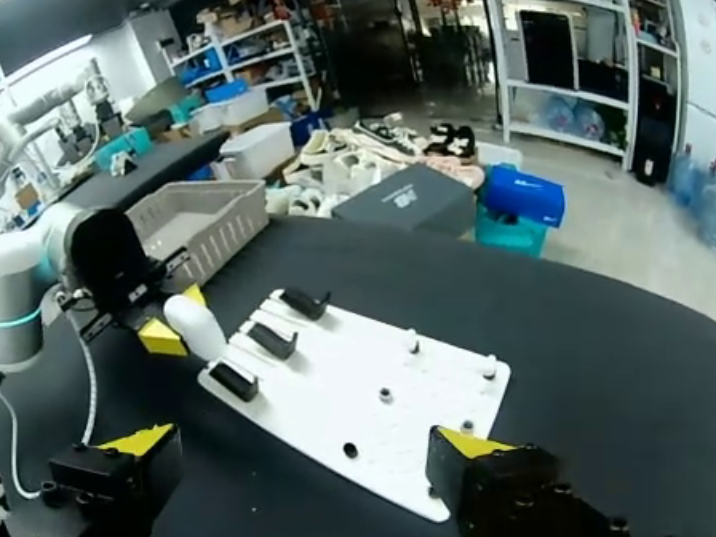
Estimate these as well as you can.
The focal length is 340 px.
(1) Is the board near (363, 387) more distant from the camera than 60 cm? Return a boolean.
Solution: False
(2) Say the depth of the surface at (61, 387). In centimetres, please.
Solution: I'd say 35.5 cm.
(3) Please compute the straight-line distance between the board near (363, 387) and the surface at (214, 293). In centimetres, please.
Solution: That's roughly 28.0 cm.
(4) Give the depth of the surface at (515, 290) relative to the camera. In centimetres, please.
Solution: It's roughly 37.5 cm from the lens.
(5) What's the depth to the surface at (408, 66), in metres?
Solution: 3.943 m from the camera.
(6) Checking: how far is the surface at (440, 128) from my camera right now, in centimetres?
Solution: Around 132.2 cm.
